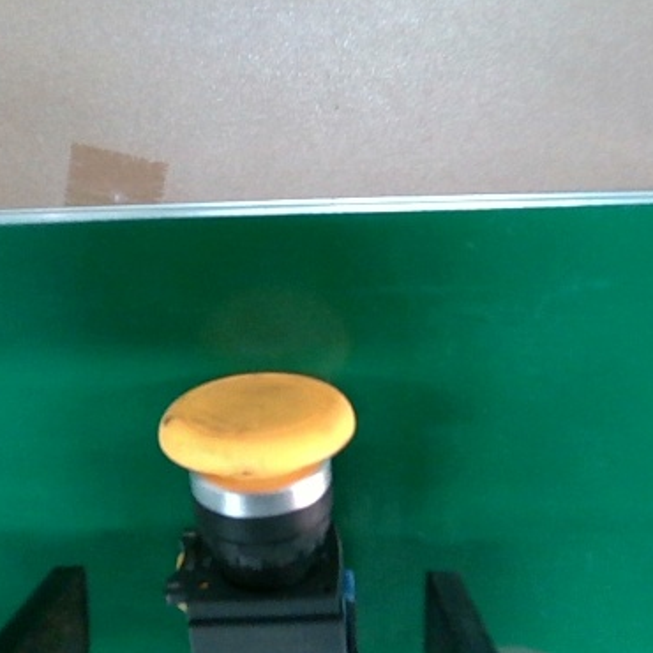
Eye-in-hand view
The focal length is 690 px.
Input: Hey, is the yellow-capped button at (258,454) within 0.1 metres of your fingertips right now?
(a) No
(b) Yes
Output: (b)
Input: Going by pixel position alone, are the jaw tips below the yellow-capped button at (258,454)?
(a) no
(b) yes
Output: (b)
